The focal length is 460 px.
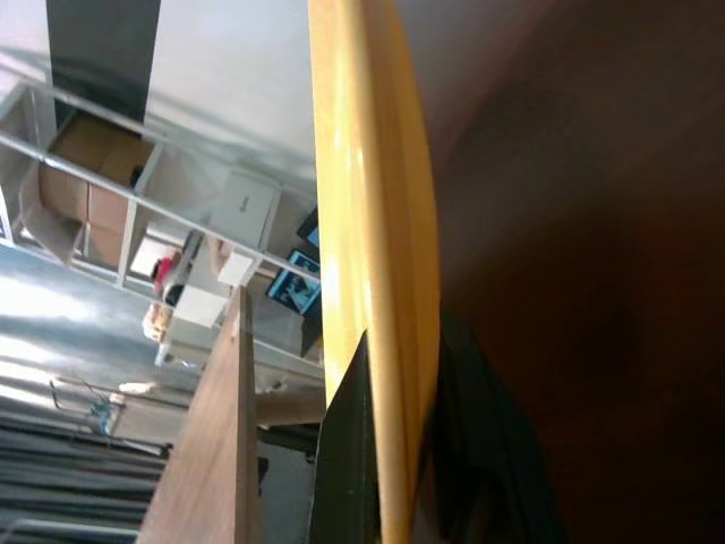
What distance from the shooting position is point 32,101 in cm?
116.9

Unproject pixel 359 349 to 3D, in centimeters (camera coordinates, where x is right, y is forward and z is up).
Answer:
(0.0, 8.2, -1.5)

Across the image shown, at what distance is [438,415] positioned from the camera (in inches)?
2.86

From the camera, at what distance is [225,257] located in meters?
1.320

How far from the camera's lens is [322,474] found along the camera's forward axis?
0.220 feet

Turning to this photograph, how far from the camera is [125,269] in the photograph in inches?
56.49

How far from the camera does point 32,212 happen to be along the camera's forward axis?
1245 millimetres

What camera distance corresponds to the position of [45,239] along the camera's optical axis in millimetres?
1324

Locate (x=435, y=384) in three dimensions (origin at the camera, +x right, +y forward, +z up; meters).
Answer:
(0.012, 0.074, -0.019)

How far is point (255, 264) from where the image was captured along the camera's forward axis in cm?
126.4

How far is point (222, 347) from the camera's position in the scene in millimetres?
712
